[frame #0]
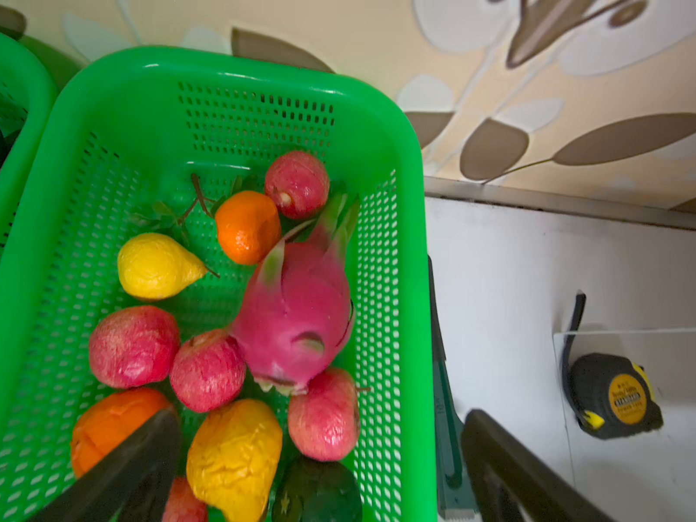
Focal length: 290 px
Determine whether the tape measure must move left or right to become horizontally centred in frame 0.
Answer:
left
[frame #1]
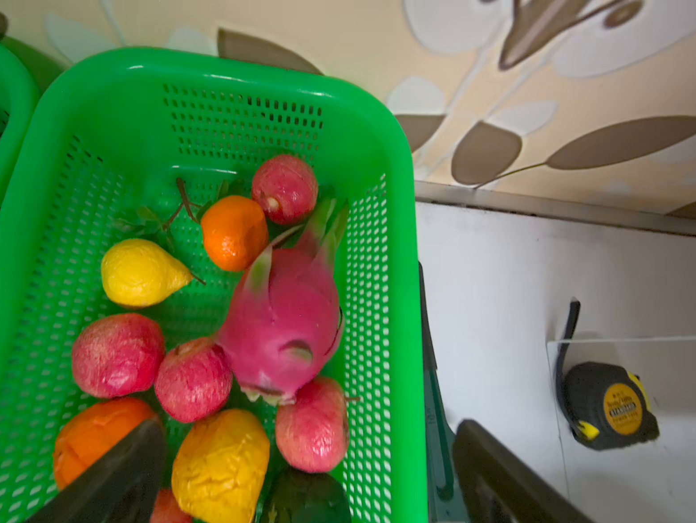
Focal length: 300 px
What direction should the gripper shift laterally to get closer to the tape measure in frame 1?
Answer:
right
